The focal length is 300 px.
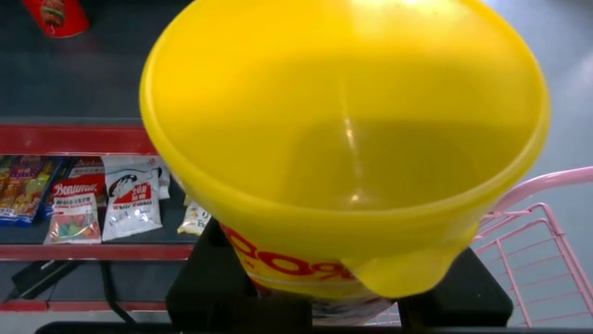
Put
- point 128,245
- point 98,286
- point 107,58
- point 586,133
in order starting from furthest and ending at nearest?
point 586,133
point 98,286
point 128,245
point 107,58

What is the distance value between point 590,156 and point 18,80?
220.4 cm

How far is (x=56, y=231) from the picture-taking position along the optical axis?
708 mm

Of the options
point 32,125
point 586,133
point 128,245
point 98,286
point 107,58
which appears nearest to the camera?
point 32,125

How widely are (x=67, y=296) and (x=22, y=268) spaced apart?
0.179 metres

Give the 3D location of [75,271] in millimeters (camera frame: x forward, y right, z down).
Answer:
(1052, -753, 350)

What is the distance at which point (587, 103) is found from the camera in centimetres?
171.8

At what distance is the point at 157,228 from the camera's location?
0.718m

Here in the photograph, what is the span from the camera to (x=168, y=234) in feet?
2.348

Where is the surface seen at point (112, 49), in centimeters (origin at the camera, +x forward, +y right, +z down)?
(44.6, -26.7, -17.7)

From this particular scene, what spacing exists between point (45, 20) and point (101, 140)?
9.32 inches

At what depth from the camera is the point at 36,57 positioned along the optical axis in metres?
0.435

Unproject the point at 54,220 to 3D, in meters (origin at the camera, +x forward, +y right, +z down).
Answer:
(0.713, -0.561, 0.118)

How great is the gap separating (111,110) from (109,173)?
17.73 inches

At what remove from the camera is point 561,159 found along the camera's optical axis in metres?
1.538

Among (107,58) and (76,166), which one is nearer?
(107,58)

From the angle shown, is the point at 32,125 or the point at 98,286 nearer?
the point at 32,125

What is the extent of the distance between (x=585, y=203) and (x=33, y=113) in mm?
1907

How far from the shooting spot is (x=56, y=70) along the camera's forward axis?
1.369 ft

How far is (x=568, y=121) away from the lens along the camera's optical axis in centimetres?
166.0

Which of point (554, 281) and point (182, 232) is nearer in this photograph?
point (182, 232)

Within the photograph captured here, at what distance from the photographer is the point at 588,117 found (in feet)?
5.483

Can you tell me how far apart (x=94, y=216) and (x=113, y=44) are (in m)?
0.442
